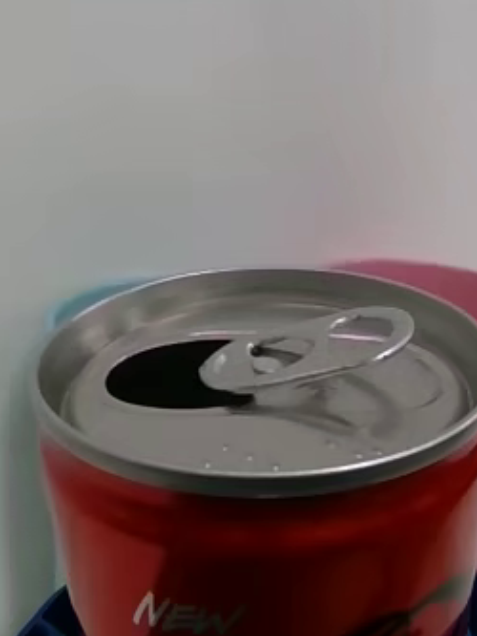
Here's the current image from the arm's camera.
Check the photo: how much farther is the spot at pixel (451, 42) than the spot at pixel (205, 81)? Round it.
roughly 9 centimeters
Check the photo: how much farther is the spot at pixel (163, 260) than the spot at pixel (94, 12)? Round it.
roughly 7 centimeters
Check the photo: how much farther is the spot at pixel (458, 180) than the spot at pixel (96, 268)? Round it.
roughly 14 centimeters
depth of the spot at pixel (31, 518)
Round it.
roughly 45 centimeters
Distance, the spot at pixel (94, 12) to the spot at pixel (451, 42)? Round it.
roughly 26 centimeters
